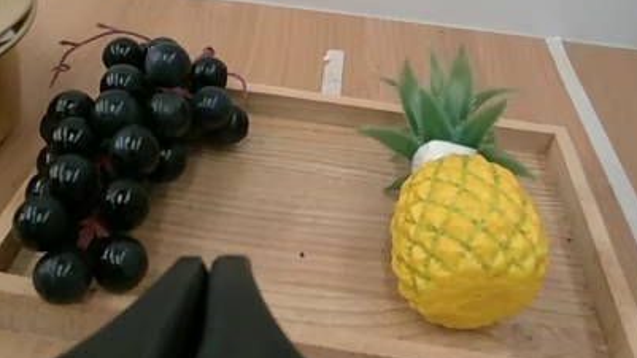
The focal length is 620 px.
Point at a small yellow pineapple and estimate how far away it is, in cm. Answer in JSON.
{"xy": [470, 245], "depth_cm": 21.3}
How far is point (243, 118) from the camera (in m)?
0.32
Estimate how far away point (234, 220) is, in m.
0.29
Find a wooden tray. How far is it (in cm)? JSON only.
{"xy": [294, 199], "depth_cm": 30.0}
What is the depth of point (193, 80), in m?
0.32
